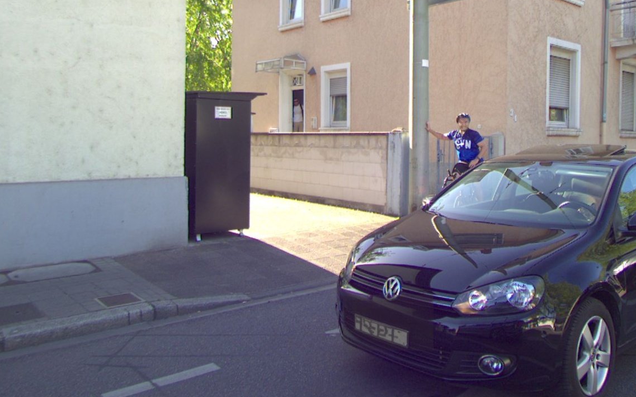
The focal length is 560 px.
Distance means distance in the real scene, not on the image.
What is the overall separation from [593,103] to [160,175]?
39.7 ft

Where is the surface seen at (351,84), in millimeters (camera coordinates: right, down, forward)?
(949, -3133, 15664)

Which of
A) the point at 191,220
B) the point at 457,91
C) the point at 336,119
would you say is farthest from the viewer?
the point at 336,119

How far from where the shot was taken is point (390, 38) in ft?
47.2

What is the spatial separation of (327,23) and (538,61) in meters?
6.42

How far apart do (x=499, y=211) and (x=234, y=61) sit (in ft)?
55.2

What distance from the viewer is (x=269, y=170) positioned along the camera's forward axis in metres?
13.1

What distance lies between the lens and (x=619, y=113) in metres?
15.6

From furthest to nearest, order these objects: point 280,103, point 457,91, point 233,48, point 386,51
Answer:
point 233,48 → point 280,103 → point 386,51 → point 457,91

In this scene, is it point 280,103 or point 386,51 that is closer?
point 386,51

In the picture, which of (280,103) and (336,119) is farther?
(280,103)

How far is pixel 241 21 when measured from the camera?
65.7 ft

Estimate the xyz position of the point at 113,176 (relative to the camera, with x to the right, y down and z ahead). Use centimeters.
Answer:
(-244, -25, 665)

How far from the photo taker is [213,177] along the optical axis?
7.54m

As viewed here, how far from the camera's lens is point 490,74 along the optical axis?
1221cm

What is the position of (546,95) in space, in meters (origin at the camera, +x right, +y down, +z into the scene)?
(5.39, -2.33, 12.91)

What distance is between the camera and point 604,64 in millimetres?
14769

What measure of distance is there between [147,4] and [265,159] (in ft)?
22.0

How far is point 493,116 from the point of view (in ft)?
40.2

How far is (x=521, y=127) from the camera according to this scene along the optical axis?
12301 millimetres

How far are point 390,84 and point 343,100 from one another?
2488mm

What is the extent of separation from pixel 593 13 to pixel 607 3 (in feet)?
3.07
